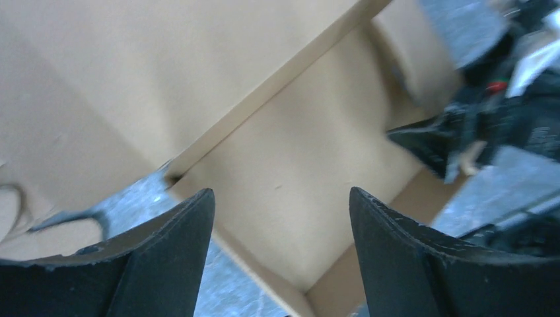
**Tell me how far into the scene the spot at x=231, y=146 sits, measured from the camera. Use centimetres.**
27.6

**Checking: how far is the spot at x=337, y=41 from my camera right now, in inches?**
11.8

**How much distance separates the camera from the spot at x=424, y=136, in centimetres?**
26.4

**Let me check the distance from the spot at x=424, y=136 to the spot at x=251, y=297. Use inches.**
9.1

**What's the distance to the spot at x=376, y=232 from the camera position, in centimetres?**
10.2

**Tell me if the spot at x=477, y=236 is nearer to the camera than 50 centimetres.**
yes

